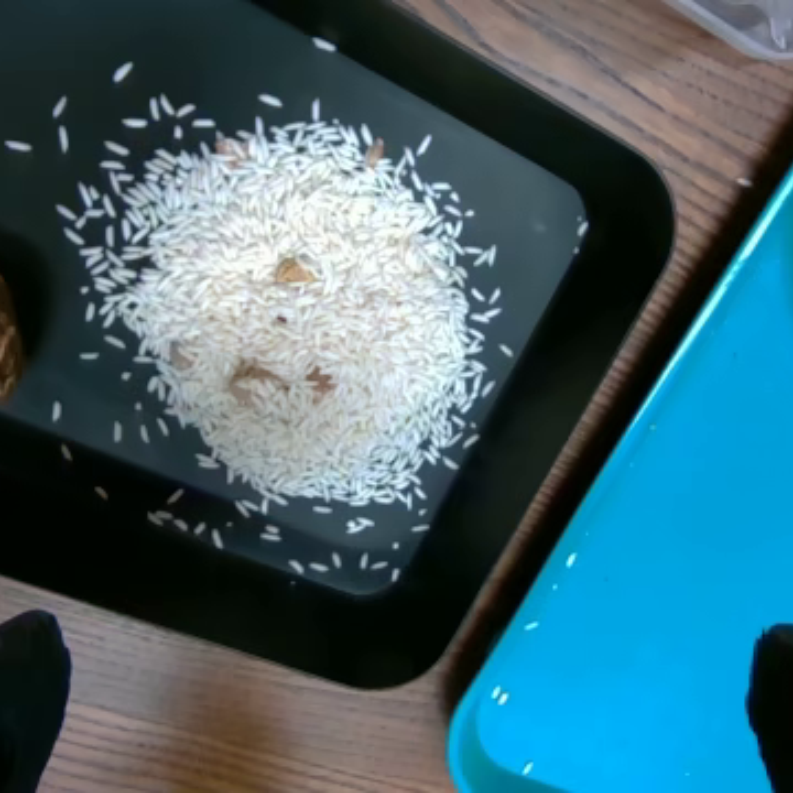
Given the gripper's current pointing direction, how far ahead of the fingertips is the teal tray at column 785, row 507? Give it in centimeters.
16.6

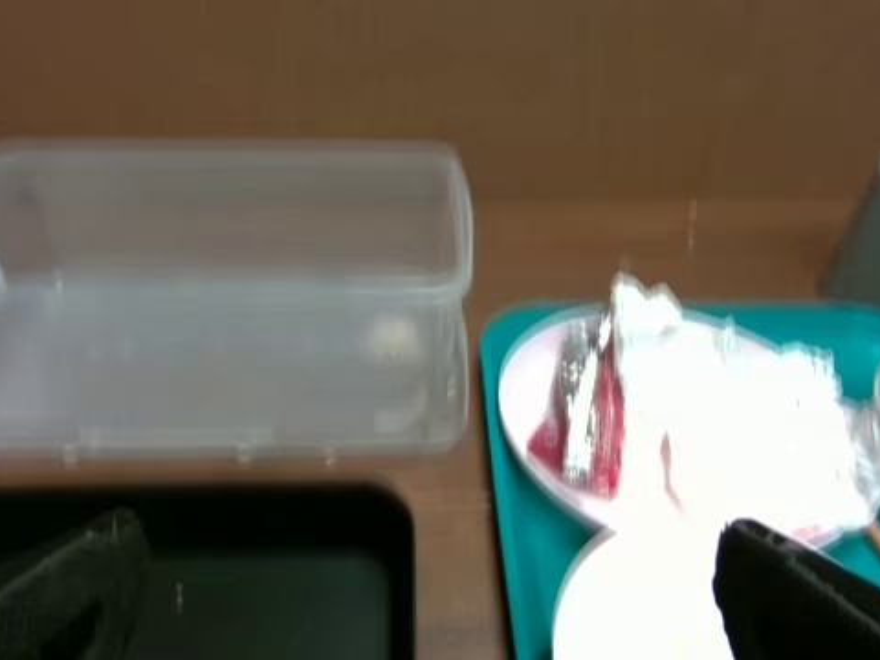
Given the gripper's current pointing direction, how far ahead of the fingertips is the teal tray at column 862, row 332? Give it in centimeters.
29.2

